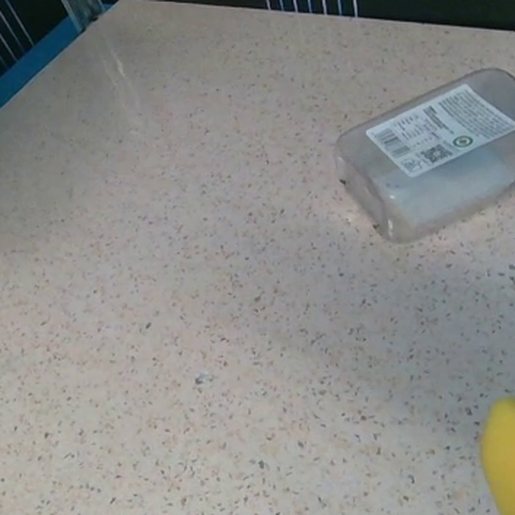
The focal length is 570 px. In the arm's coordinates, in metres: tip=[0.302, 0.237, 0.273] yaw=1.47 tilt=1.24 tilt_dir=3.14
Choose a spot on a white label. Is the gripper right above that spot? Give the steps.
White label: pixel (454, 123)
Going straight down, the gripper lands: below the picture
Error right in the picture ≈ 0.132 m
Error up in the picture ≈ 0.287 m
Picture right, in the arm's axes = (cos(yaw), sin(yaw)) = (cos(1.47), sin(1.47)) = (0.101, 0.995)
Picture up, in the arm's axes = (-sin(yaw), cos(yaw)) = (-0.995, 0.101)
Move = error right × picture right + error up × picture up = 0.132 × (0.101, 0.995) + 0.287 × (-0.995, 0.101) = (-0.272, 0.160) m
Target = tip + move = (0.302, 0.237) + (-0.272, 0.160) = (0.030, 0.397) m
Distance to move = √((-0.272)² + 0.160²) = 0.316 m
Lined up (within 0.02 m)? 0.316 ≥ 0.02, so no
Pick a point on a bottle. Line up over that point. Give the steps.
Bottle: pixel (447, 152)
Going straight down, the gripper lands: below the picture
Error right in the picture ≈ 0.118 m
Error up in the picture ≈ 0.258 m
Picture right, in the arm's axes = (cos(yaw), sin(yaw)) = (cos(1.47), sin(1.47)) = (0.101, 0.995)
Picture up, in the arm's axes = (-sin(yaw), cos(yaw)) = (-0.995, 0.101)
Move = error right × picture right + error up × picture up = 0.118 × (0.101, 0.995) + 0.258 × (-0.995, 0.101) = (-0.245, 0.143) m
Target = tip + move = (0.302, 0.237) + (-0.245, 0.143) = (0.057, 0.380) m
Distance to move = √((-0.245)² + 0.143²) = 0.284 m
Lined up before the move (within 0.02 m)? 0.284 ≥ 0.02, so no
